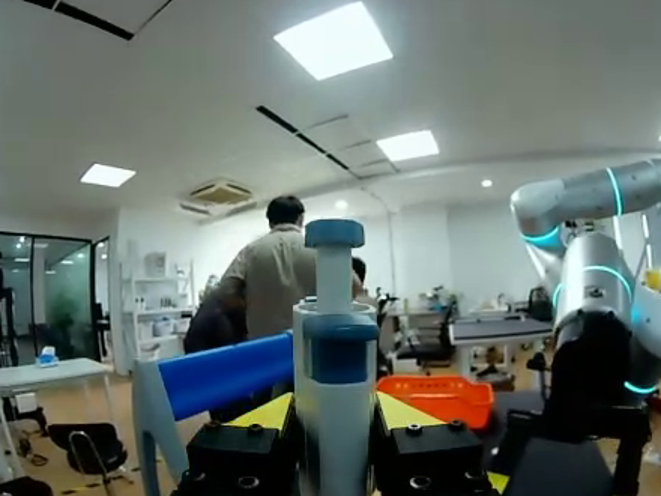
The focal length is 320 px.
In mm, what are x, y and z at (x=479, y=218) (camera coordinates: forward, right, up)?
(5044, 2550, 541)

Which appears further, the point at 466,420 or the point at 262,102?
the point at 262,102

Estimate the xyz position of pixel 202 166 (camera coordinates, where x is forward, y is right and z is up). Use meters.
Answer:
(3.441, -1.490, 0.979)

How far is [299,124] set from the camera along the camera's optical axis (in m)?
2.848

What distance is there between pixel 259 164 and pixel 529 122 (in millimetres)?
3058

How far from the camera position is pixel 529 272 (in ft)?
15.159

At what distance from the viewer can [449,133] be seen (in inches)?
121.20

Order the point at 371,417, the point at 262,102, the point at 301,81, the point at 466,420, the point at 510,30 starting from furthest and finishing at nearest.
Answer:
the point at 262,102 → the point at 301,81 → the point at 510,30 → the point at 466,420 → the point at 371,417

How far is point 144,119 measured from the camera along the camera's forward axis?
90.14 inches

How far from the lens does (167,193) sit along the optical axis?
4040 mm

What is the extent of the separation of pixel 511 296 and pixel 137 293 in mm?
5918

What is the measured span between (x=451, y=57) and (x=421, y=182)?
248.8 centimetres

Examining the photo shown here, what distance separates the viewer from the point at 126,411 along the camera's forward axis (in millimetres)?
2452

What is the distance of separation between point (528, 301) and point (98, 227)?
7.303m

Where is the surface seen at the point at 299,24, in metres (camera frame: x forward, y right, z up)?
(1.531, -0.179, 1.315)

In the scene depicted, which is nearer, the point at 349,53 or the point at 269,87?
the point at 349,53

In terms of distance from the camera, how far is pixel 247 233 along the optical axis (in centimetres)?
555.4

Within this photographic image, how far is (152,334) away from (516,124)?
17.630 feet

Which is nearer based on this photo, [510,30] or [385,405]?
[385,405]

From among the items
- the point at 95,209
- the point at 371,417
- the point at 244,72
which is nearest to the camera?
the point at 371,417

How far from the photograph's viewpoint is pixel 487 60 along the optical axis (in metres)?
1.879

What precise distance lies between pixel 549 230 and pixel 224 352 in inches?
24.17

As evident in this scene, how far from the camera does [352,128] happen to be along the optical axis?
9.821ft
